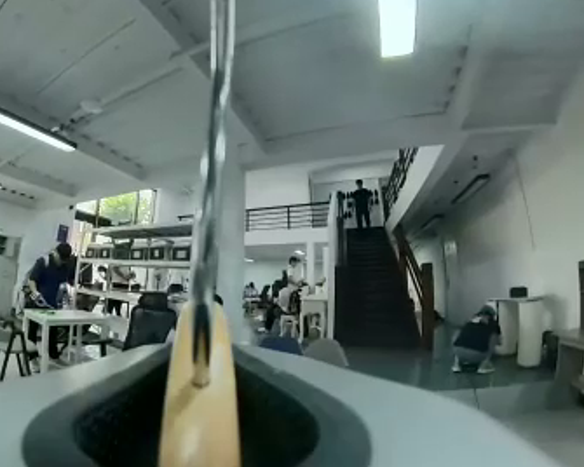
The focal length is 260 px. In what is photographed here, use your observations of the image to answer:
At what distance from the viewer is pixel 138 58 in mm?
1469

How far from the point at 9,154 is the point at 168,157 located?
240.3 cm

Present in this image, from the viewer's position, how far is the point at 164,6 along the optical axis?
1.133m

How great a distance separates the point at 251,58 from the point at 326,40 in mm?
553

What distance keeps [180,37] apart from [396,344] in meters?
4.729

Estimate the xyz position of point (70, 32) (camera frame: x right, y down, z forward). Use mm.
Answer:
(-1370, -1392, 1049)

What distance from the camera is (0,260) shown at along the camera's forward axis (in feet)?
10.029

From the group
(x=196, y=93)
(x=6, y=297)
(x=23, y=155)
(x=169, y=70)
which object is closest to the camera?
(x=169, y=70)

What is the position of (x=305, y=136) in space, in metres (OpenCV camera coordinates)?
(0.184, -1.041, 2.833)

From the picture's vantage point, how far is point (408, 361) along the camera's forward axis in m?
3.211

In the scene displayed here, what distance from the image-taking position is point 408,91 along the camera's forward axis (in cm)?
222.3

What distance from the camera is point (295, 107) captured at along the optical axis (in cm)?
237.7

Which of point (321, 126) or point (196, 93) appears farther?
point (321, 126)

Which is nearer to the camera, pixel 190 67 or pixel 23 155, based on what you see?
pixel 190 67

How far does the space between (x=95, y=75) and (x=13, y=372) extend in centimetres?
320.5

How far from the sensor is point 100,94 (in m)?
1.722

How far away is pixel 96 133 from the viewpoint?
2272 millimetres

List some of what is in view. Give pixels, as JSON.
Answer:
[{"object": "wire hook", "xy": [220, 37]}]
